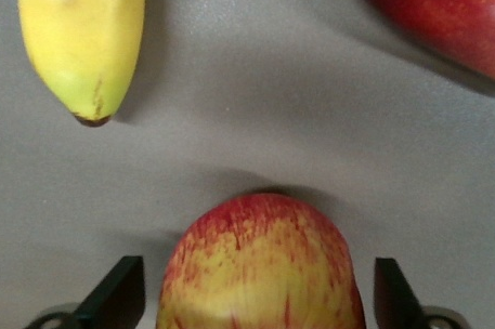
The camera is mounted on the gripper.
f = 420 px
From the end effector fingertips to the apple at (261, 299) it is 5.6 cm.
